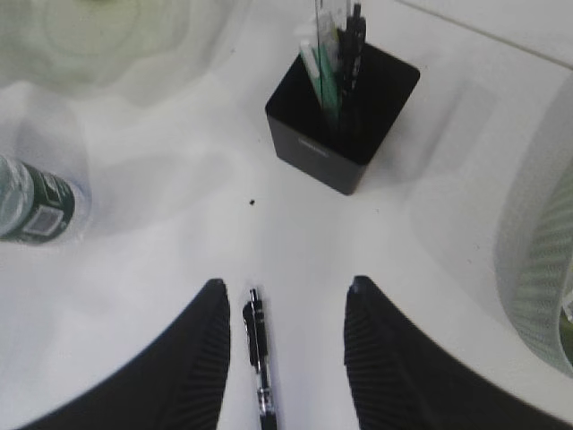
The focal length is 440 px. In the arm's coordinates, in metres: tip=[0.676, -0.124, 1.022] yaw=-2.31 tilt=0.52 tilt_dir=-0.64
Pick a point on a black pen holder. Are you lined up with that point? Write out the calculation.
Black pen holder: at (337, 160)
Going straight down, the gripper lands at: (296, 254)
Error right in the picture ≈ 0.028 m
Error up in the picture ≈ 0.062 m
Picture right, in the arm's axes = (cos(yaw), sin(yaw)) = (cos(-2.31), sin(-2.31)) = (-0.674, -0.739)
Picture up, in the arm's axes = (-sin(yaw), cos(yaw)) = (0.739, -0.674)
Move = error right × picture right + error up × picture up = 0.028 × (-0.674, -0.739) + 0.062 × (0.739, -0.674) = (0.027, -0.062) m
New position = tip + move = (0.676, -0.124) + (0.027, -0.062) = (0.703, -0.186) m
Distance to move = √(0.027² + (-0.062)²) = 0.068 m
Lined up (within 0.02 m)? 0.068 ≥ 0.02, so no
